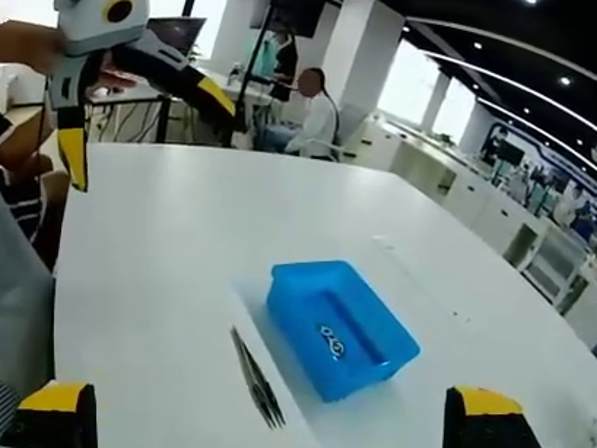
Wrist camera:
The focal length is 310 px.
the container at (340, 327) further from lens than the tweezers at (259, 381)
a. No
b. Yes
b
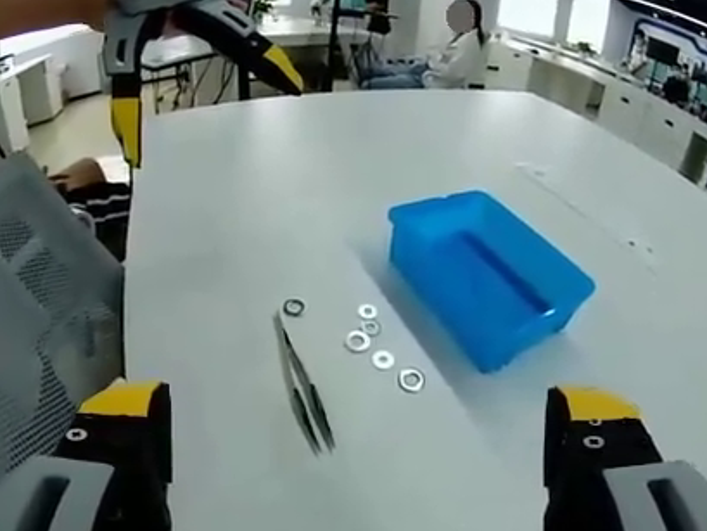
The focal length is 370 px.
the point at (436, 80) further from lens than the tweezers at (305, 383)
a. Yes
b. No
a
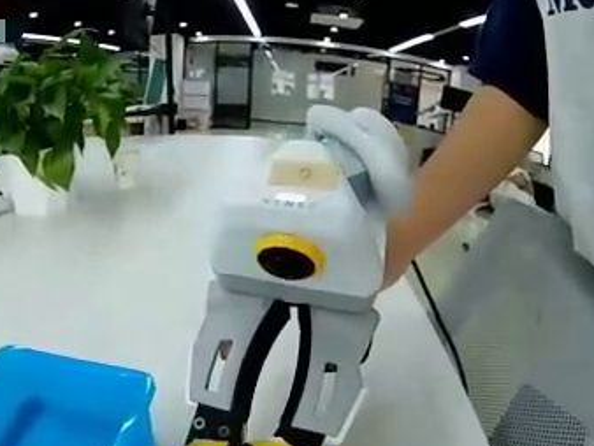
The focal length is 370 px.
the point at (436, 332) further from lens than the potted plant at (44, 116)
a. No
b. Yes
a
